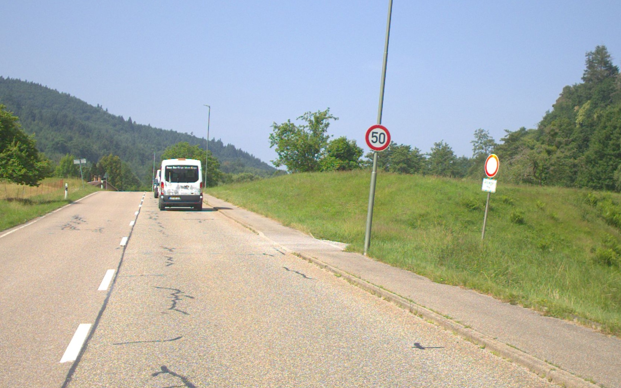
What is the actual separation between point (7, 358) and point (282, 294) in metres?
6.99

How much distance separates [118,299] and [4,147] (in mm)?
54007

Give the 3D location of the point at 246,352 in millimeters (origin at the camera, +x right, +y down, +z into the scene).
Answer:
(-586, 1437, 11549)

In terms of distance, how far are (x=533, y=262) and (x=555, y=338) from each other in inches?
688

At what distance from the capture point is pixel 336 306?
15919 mm

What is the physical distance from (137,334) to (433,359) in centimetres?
335

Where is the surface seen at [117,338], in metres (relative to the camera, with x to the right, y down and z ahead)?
(-1.89, 1.42, 12.45)

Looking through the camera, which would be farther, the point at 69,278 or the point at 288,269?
the point at 288,269

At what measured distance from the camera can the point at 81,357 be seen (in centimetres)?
1117

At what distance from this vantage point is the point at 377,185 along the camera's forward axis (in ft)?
193

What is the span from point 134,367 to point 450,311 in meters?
5.19

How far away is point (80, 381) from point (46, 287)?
8.93m

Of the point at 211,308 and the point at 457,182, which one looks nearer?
the point at 211,308

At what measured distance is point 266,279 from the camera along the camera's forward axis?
804 inches

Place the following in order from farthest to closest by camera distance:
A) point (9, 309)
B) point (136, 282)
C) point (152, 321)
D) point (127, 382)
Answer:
1. point (136, 282)
2. point (9, 309)
3. point (152, 321)
4. point (127, 382)

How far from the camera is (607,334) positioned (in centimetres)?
1297

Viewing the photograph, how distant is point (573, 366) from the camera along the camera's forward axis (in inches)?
408

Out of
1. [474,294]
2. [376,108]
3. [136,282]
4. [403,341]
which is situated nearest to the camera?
[403,341]

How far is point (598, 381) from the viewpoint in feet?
31.2

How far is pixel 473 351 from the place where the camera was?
11.8 metres

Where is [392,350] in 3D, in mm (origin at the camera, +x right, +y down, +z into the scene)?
(764, 1450, 11859)

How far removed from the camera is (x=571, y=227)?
198 ft

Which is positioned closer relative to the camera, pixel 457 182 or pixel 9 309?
pixel 9 309
